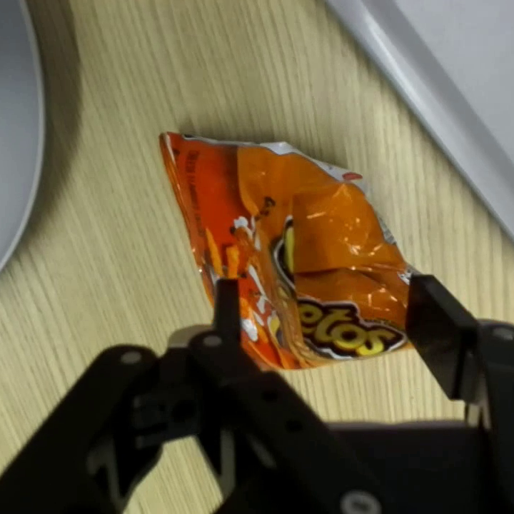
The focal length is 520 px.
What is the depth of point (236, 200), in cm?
19.3
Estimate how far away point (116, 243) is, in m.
0.25
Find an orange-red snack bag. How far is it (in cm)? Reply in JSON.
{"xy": [287, 230], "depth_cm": 18.1}
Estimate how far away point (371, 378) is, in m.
0.27
